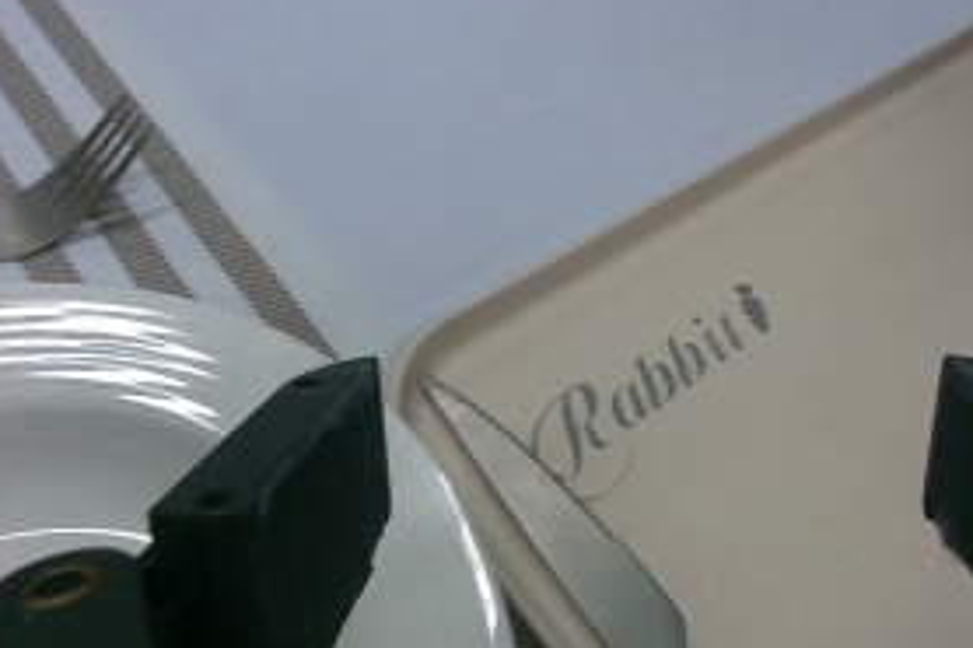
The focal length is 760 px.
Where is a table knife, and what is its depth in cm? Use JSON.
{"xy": [631, 614], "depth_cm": 19.4}
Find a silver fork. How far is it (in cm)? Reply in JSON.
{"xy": [22, 222], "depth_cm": 22.9}
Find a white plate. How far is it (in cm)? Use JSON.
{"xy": [50, 397], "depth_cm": 17.7}
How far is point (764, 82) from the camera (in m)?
0.332
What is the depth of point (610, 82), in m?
0.315
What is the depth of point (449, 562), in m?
0.164
